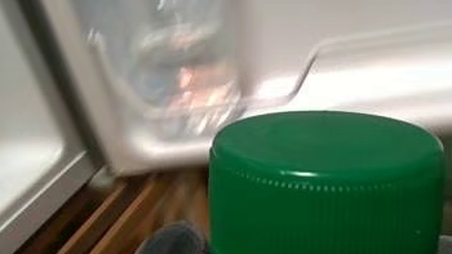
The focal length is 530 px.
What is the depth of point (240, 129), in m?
0.07
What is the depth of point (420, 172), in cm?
6.3
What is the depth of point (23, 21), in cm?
36.2
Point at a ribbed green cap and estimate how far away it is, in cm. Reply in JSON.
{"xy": [326, 199], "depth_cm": 5.9}
